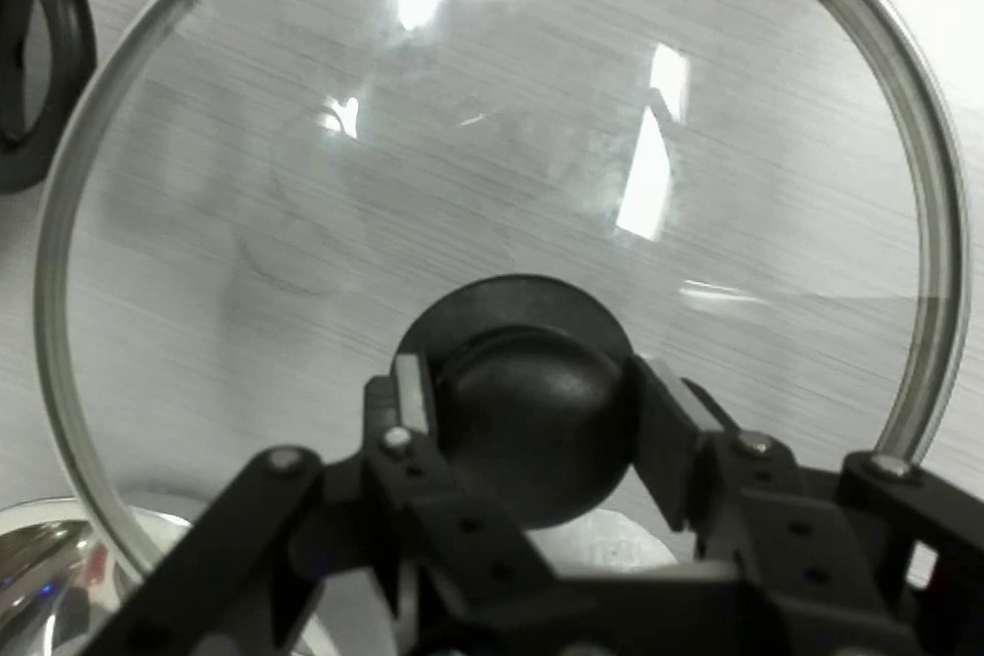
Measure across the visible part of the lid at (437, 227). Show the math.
Real size: about 23.6 cm
Endpoints: (35, 287), (954, 151)
Size in the image = sqrt((954 - 35)^2 + (287 - 151)^2) = 929 px
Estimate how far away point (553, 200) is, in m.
0.291
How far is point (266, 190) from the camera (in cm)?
30.5
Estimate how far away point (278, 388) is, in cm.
33.3
